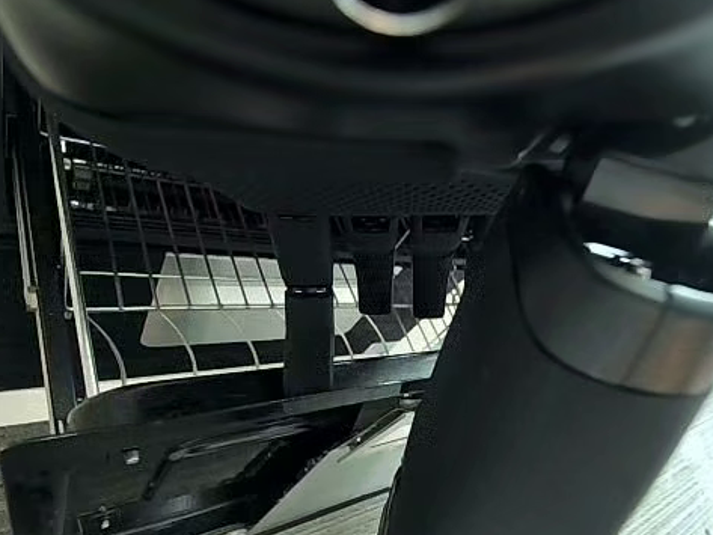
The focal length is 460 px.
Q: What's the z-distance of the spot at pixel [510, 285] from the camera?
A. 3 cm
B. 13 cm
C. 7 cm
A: C.
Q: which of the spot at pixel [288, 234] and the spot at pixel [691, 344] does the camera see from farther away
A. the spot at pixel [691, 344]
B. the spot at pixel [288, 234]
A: B.
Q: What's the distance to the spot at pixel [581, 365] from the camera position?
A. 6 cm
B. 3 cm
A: A.
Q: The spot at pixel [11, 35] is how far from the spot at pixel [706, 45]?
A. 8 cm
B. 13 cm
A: A.
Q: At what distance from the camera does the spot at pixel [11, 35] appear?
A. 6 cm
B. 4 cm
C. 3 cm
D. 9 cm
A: A.
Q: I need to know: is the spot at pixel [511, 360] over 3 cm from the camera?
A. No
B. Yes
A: B.
